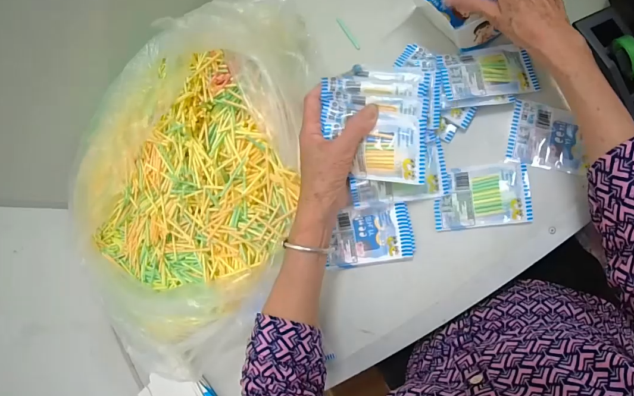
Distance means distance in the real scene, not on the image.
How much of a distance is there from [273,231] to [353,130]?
17.5cm

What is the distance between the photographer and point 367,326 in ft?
1.36

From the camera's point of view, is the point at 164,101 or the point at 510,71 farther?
the point at 164,101

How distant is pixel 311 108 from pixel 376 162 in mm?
88

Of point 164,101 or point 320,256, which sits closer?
point 320,256

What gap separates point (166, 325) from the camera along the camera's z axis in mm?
485

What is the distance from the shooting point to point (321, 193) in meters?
0.35

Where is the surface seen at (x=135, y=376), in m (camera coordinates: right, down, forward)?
(-0.430, 0.383, 0.679)

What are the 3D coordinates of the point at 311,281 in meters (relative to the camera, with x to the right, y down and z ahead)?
(-0.007, 0.085, 0.368)

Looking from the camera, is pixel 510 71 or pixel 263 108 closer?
pixel 510 71

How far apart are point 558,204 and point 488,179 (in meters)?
0.08

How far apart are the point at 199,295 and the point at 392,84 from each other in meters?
0.36

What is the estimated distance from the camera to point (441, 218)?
376 mm

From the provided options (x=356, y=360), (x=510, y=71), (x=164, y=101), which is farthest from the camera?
(x=164, y=101)

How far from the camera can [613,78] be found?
0.24m

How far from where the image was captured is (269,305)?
0.36 metres

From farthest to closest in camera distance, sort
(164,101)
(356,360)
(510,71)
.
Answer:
1. (164,101)
2. (356,360)
3. (510,71)

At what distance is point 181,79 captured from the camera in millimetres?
484

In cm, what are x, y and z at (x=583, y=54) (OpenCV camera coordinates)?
(21.1, -12.3, 22.4)

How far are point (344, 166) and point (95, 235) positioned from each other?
505mm

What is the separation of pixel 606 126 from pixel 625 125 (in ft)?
0.06

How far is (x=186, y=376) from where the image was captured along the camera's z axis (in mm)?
483

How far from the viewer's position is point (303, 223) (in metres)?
0.36
